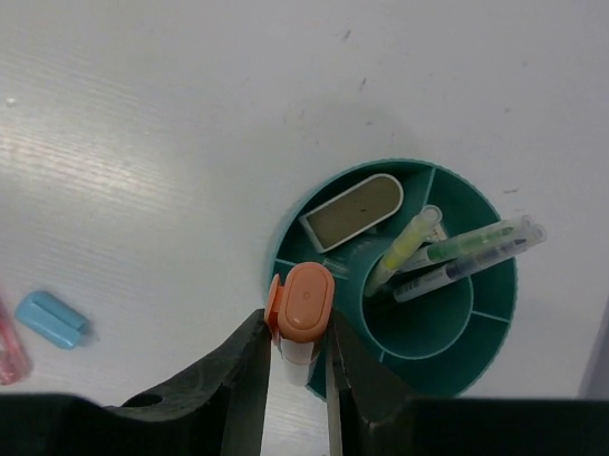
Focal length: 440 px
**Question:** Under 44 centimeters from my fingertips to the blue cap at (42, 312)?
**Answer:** yep

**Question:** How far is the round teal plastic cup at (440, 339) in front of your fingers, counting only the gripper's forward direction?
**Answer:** around 3.9 centimeters

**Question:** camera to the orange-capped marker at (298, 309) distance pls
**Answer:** around 12.1 centimeters

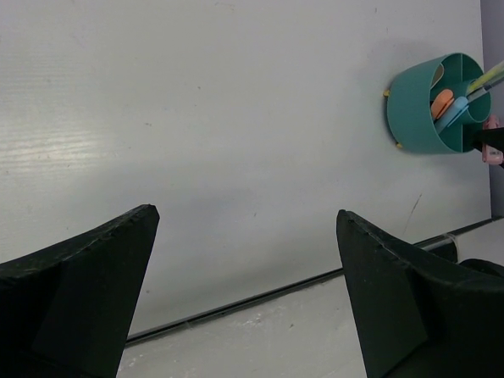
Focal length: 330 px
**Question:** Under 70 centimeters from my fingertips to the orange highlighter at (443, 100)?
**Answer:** yep

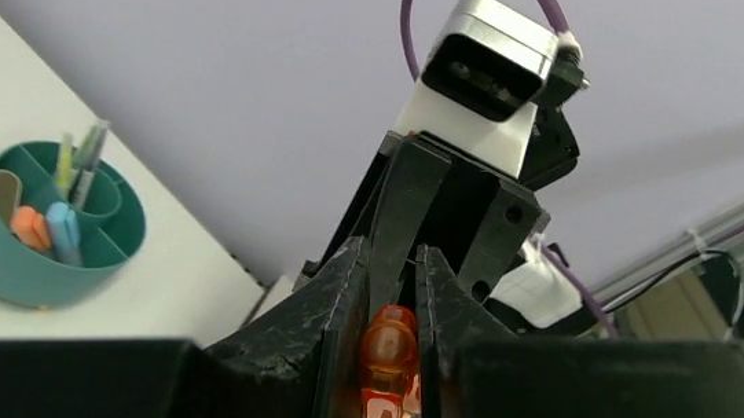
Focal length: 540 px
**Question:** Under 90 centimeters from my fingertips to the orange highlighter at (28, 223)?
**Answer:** yep

